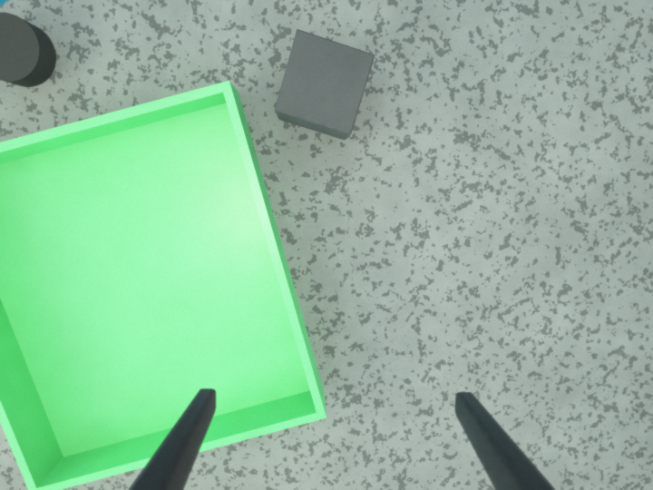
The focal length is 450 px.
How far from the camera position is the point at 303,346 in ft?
1.059

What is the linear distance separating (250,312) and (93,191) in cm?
14.7

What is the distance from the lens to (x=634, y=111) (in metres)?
0.347

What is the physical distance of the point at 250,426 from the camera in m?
0.336

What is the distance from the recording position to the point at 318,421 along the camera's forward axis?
0.375 m

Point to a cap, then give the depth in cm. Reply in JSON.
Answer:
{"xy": [24, 53], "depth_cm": 30.3}

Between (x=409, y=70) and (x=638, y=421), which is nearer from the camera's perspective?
(x=409, y=70)

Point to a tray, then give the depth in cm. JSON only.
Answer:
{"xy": [143, 289], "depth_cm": 34.9}

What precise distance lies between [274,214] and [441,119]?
0.145 meters

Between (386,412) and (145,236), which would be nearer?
(145,236)

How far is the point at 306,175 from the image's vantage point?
344mm

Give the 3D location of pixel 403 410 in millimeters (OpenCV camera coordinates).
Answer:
(64, 137, 377)

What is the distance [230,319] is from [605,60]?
346mm

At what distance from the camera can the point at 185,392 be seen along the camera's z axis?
36.4cm

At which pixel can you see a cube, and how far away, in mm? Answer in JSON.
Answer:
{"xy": [323, 84], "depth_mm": 286}

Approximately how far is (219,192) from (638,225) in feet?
1.079

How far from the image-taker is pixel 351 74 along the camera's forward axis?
28.5 centimetres

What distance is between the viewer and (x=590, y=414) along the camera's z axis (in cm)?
38.5

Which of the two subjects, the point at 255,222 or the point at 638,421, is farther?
the point at 638,421

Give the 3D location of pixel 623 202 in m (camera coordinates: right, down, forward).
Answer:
(0.234, -0.033, 0.358)
